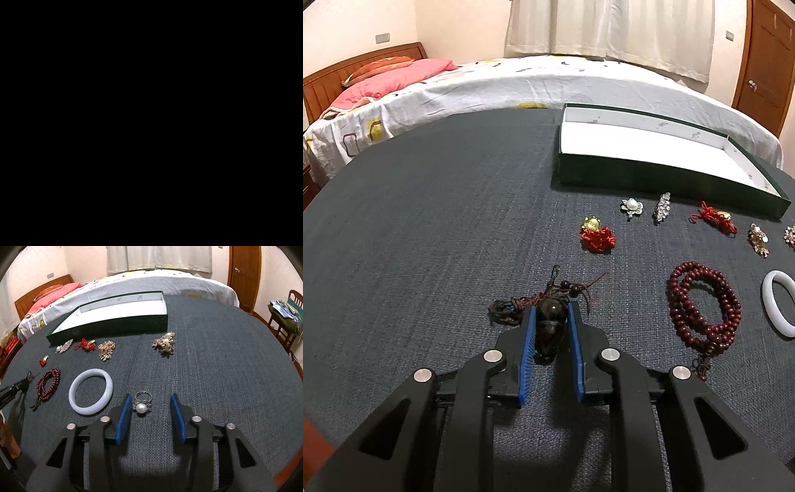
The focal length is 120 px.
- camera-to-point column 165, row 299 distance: 38.5 centimeters
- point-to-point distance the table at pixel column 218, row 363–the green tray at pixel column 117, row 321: 18.9 centimeters
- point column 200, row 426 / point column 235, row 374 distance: 12.4 centimeters
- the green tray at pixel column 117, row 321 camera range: 20.2 centimeters
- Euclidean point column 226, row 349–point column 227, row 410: 11.7 centimeters
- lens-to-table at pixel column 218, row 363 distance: 15.7 centimeters
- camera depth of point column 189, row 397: 12.9 centimeters
